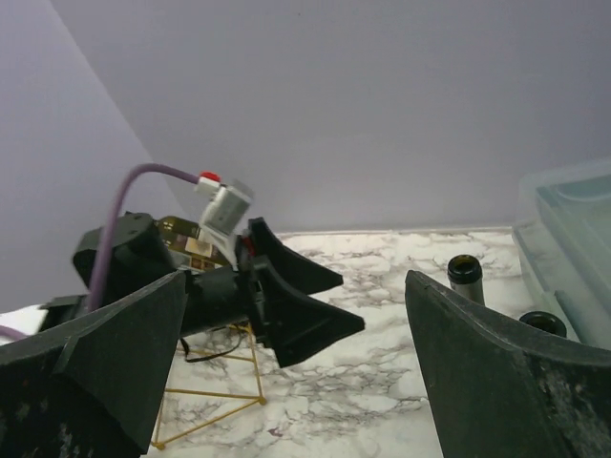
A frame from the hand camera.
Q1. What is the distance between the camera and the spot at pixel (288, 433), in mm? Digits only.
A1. 567

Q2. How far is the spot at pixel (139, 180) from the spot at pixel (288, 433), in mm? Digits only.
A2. 769

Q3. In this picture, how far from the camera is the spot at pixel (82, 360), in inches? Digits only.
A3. 3.3

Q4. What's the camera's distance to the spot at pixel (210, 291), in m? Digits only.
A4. 0.344

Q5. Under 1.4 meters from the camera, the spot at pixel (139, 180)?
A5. Yes.

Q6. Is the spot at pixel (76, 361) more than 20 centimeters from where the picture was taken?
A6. No.

